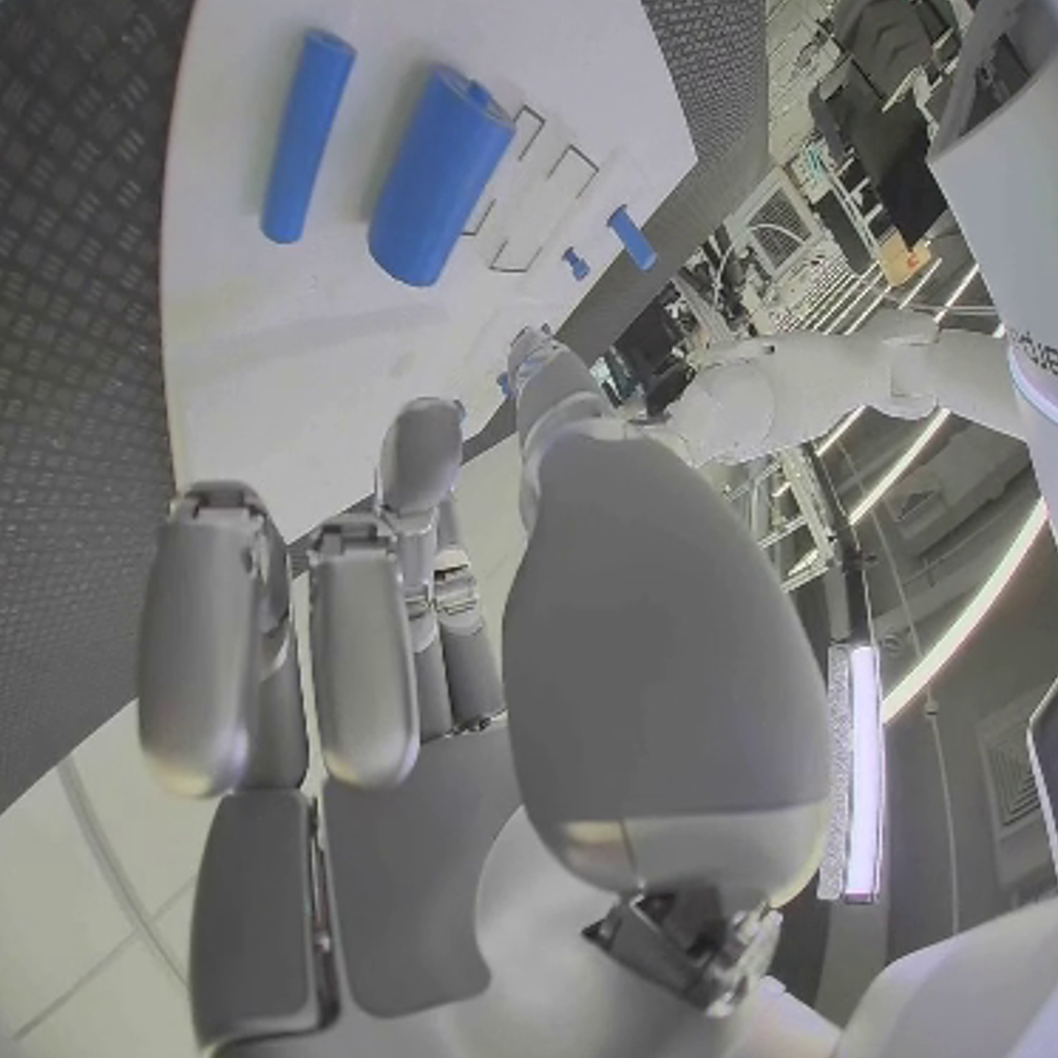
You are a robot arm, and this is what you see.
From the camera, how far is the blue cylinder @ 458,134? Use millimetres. 98 millimetres
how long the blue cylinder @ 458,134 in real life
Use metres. 0.063 metres
